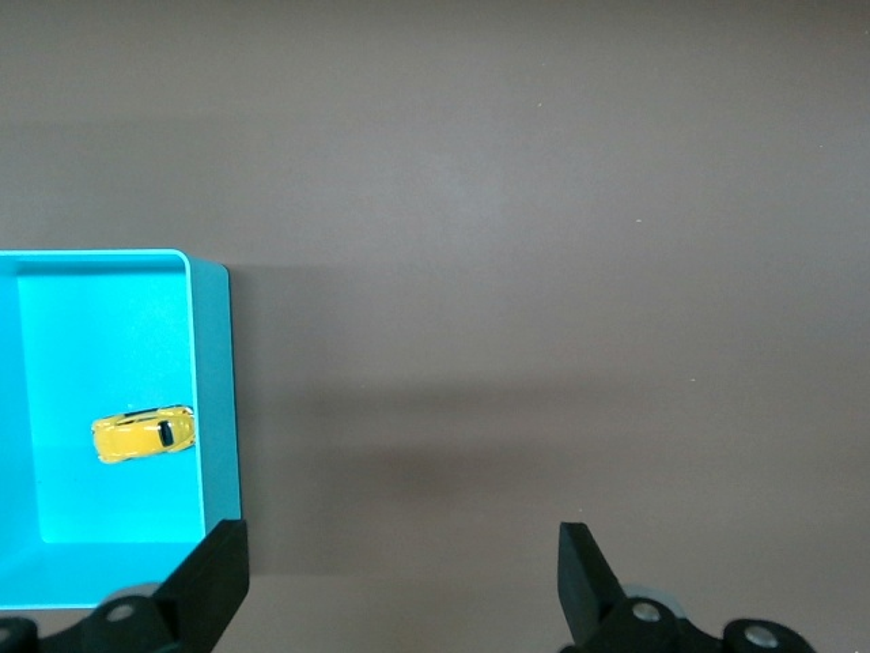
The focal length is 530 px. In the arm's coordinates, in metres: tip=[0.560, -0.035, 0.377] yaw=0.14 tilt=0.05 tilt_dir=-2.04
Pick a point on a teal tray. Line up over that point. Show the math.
Teal tray: at (219, 410)
Going straight down, the gripper lands at: (439, 346)
Offset right in the picture ≈ -0.207 m
Offset up in the picture ≈ -0.049 m
Picture right, in the arm's axes = (cos(yaw), sin(yaw)) = (cos(0.14), sin(0.14)) = (0.990, 0.140)
Picture up, in the arm's axes = (-sin(yaw), cos(yaw)) = (-0.140, 0.990)
Move = offset right × picture right + offset up × picture up = -0.207 × (0.990, 0.140) + (-0.049) × (-0.140, 0.990) = (-0.198, -0.077) m
Goal = tip + move = (0.560, -0.035) + (-0.198, -0.077) = (0.362, -0.112) m
Length of the move = √((-0.198)² + (-0.077)²) = 0.212 m
Lined up already (within 0.02 m)? 0.212 ≥ 0.02, so no
